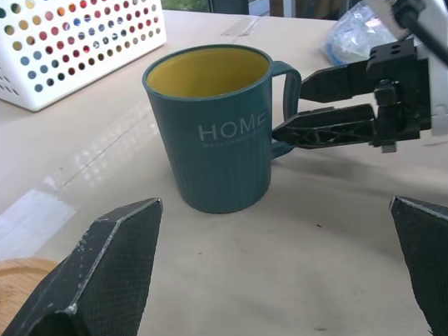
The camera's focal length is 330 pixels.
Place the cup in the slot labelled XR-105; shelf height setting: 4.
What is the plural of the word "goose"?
Geese
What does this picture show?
A robot gripper reaches for the handle of a dark teal mug with a yellow inside, on a table near a white basket with holes.
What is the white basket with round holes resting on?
The table
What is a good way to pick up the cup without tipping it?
Grip its handle and keep it upright
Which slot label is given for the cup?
XR-105
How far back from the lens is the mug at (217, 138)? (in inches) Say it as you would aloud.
eight inches
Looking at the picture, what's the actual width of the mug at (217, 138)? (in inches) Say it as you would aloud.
three inches
